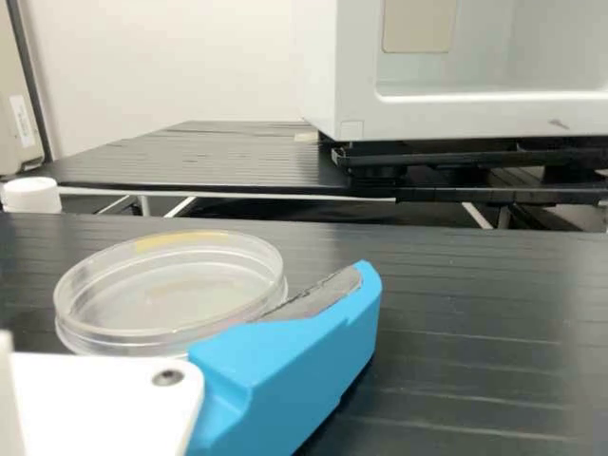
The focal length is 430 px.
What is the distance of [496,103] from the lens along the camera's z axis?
33.9 centimetres

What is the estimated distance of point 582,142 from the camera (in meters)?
0.347

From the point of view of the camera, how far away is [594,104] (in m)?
0.332

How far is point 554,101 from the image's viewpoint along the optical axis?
0.335 meters

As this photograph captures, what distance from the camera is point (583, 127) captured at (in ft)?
1.111

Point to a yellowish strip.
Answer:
(180, 237)

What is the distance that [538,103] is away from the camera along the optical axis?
1.106 feet

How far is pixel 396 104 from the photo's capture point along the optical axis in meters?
0.344

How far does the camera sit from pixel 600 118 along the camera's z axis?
335 millimetres
